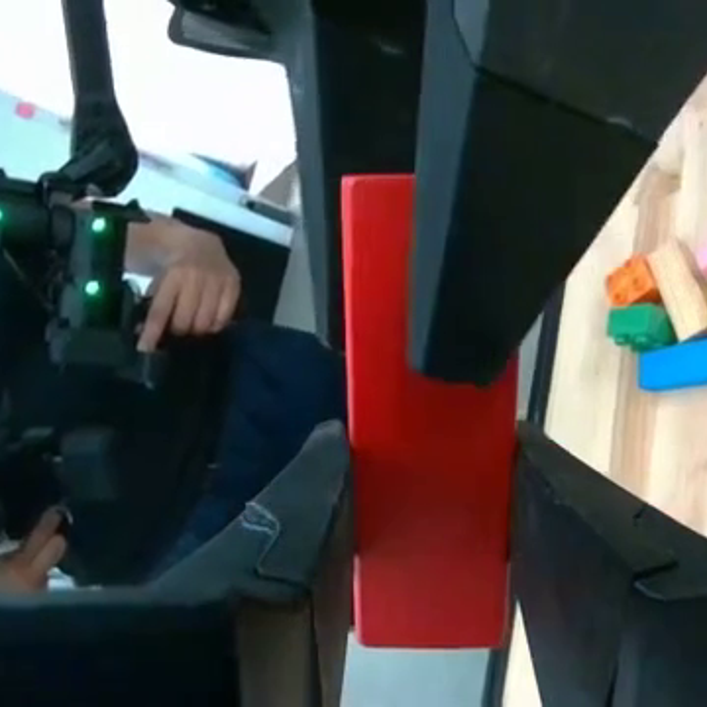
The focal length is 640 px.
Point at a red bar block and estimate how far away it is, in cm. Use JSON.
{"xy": [431, 425], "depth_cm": 9.6}
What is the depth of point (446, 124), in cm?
7.0
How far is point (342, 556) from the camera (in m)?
0.077
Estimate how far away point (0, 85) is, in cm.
242.2
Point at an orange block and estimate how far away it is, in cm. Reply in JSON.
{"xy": [631, 283], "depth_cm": 42.9}
